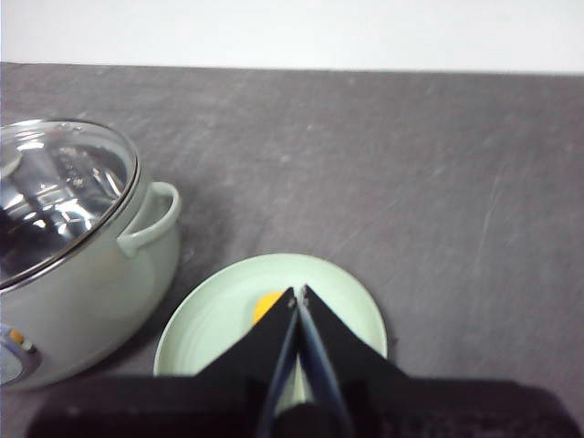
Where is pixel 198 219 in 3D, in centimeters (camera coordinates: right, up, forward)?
(-12.5, -0.2, 51.1)

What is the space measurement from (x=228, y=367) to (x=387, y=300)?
341 millimetres

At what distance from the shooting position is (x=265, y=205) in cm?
51.9

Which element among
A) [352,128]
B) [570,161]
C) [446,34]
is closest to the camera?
[570,161]

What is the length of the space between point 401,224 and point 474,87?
13.32 inches

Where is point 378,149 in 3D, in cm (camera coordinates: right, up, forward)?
(11.1, 9.7, 57.9)

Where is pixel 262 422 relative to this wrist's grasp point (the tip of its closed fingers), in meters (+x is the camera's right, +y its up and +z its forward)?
(-0.006, -0.010, -0.062)

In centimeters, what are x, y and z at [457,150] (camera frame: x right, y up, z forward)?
(21.4, 9.2, 55.9)

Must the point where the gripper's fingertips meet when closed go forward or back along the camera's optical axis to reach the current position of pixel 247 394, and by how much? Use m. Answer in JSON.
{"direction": "back", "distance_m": 0.076}

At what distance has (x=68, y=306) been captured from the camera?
0.307 meters

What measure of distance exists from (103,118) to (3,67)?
1.430 feet

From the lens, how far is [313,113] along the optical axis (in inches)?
26.11

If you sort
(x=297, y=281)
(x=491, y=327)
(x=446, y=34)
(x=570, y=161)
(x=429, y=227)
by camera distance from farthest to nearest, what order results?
(x=446, y=34) > (x=570, y=161) > (x=429, y=227) > (x=297, y=281) > (x=491, y=327)

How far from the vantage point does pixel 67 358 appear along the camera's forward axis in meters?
0.328

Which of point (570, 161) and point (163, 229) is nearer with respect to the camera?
point (163, 229)

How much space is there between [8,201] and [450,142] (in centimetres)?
52.8

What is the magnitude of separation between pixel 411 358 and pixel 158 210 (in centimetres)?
25.7

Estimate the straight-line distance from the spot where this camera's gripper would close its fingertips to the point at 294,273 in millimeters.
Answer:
288

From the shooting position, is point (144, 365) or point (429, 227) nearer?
point (144, 365)

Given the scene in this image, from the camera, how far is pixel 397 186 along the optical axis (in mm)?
520

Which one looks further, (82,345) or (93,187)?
(93,187)

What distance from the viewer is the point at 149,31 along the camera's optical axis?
31.72 inches

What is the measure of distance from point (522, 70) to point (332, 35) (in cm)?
32.4

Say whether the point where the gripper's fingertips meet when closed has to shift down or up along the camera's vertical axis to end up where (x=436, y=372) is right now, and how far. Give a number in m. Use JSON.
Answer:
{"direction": "down", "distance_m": 0.105}

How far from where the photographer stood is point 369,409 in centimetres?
5.6

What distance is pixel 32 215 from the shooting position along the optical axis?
1.380 feet

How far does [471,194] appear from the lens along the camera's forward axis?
1.625 feet
